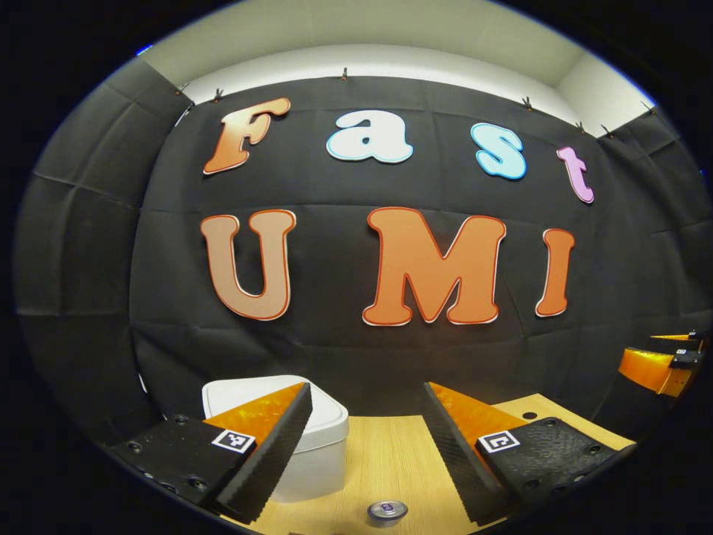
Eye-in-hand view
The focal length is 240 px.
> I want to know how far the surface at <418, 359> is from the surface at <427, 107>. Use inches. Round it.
Approximately 34 inches.
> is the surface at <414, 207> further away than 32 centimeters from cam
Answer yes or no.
yes
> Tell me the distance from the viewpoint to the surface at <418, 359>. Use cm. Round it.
About 57 centimeters.
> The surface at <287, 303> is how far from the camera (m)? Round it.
Approximately 0.57 meters.
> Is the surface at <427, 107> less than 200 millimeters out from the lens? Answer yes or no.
no
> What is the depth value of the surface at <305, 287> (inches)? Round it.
Close to 23 inches.
